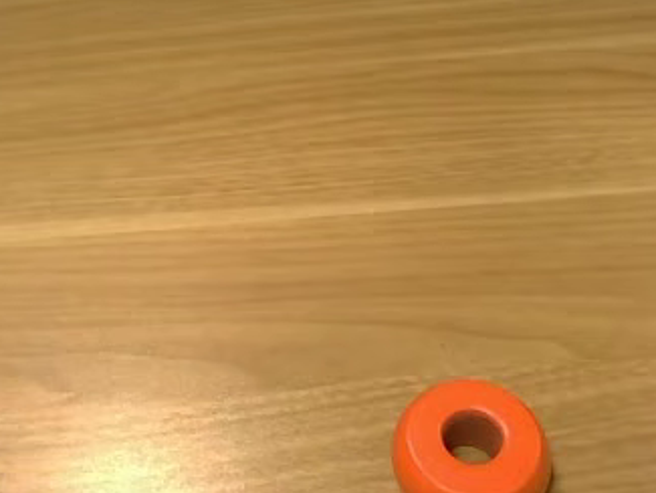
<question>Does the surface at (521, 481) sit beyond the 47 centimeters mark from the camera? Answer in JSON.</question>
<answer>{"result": false}</answer>
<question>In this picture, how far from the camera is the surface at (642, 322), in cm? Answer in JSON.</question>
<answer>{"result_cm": 26.9}</answer>
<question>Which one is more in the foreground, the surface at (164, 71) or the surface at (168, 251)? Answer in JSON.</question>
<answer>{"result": "surface at (168, 251)"}</answer>
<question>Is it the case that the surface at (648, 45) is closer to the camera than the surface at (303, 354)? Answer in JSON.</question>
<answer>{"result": false}</answer>
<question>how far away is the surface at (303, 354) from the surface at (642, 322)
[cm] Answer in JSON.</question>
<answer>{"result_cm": 11.5}</answer>
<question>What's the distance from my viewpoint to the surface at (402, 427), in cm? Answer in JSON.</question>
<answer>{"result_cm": 22.3}</answer>
